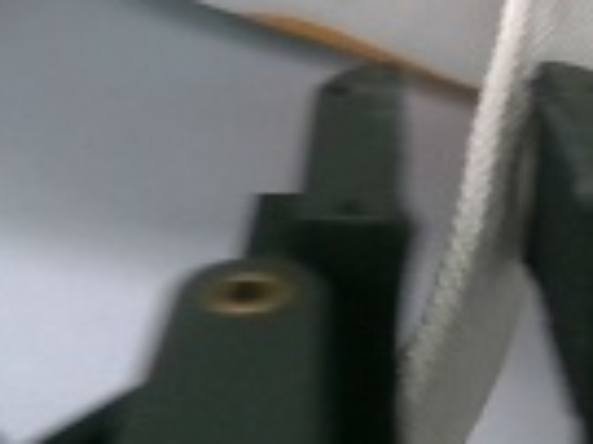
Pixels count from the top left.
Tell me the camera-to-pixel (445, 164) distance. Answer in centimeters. Somewhere near 18.1 cm.
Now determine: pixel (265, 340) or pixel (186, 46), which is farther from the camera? I think pixel (186, 46).
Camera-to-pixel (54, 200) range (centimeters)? Estimated at 19.4 cm.
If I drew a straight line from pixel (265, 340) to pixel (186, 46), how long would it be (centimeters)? They're about 15.3 cm apart.
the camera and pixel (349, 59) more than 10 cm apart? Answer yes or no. Yes.
